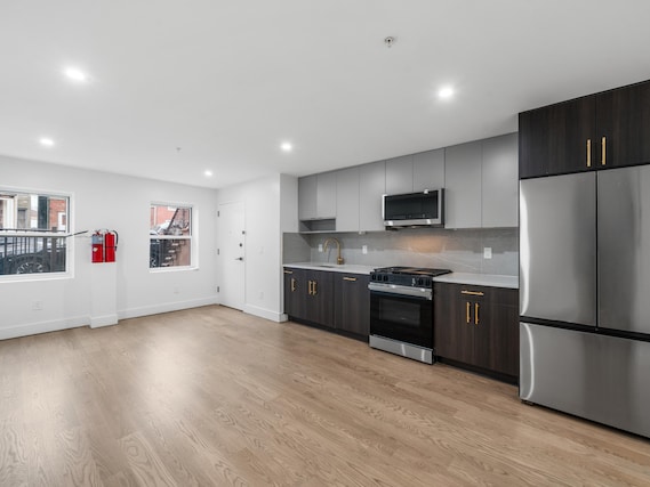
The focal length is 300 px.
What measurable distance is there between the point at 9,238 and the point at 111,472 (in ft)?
14.3

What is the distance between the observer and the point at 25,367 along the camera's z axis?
10.9 ft

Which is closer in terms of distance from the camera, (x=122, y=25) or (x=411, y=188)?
(x=122, y=25)

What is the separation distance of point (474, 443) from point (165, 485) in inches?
75.3

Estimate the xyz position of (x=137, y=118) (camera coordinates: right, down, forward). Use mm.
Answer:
(-1706, -1152, 2860)

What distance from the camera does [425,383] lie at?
2.85 metres

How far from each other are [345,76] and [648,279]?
251 cm

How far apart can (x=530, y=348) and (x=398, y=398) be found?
3.90ft

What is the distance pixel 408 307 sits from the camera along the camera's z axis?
346 cm

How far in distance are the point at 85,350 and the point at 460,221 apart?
4.75 meters

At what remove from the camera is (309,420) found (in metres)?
2.29

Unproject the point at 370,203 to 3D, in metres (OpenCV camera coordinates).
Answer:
(0.66, -0.56, 4.24)

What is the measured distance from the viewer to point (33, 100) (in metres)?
2.57

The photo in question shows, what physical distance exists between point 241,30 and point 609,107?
2.61 meters

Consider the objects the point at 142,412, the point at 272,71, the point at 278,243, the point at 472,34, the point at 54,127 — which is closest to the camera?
the point at 472,34

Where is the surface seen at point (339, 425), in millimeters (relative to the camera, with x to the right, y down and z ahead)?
(116, 1339, 2216)

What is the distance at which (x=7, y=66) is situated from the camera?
2.08 meters

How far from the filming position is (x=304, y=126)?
9.92 feet

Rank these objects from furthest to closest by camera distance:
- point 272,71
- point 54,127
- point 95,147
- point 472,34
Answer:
point 95,147
point 54,127
point 272,71
point 472,34

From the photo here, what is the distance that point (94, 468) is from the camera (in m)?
1.87

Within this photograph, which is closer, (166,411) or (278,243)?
(166,411)

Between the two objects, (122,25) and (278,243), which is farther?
(278,243)

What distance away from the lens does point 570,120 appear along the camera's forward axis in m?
2.31
